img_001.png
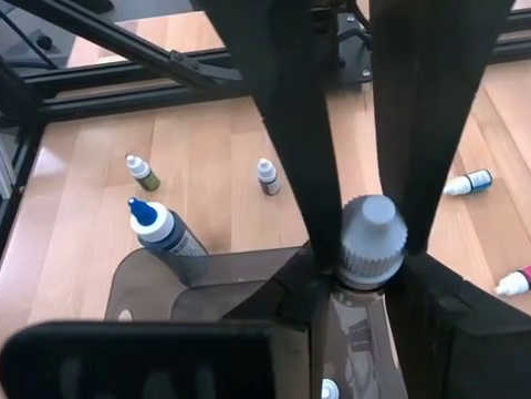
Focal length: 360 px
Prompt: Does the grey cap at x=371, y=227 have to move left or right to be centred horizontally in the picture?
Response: Left

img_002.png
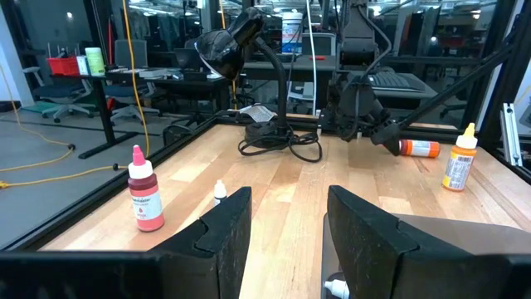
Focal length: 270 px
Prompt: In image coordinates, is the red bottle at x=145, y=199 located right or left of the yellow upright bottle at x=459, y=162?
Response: Left

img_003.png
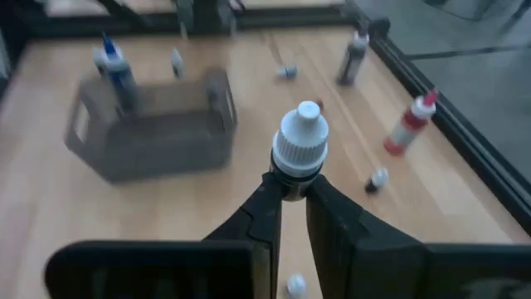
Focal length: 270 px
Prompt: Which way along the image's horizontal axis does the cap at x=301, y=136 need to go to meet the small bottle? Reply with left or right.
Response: Right

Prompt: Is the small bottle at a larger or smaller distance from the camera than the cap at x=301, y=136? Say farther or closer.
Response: Farther

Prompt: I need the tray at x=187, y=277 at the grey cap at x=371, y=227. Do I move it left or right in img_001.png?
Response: Right

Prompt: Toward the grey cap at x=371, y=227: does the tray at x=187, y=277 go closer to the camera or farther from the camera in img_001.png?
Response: Closer

